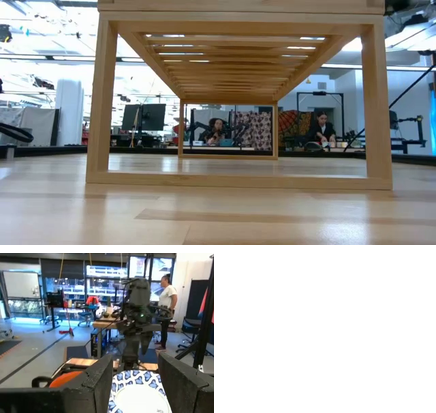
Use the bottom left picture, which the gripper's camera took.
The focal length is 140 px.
Would you say the blue bowl at x=137, y=391 is left or right of the gripper?
(A) left
(B) right
Answer: B
Determine if the end effector, advanced 18 cm along its pointing direction, would still be short of the blue bowl at x=137, y=391.
(A) No
(B) Yes
Answer: B
In the gripper's camera frame: up or down to point at the blue bowl at x=137, y=391?
(A) down
(B) up
Answer: A
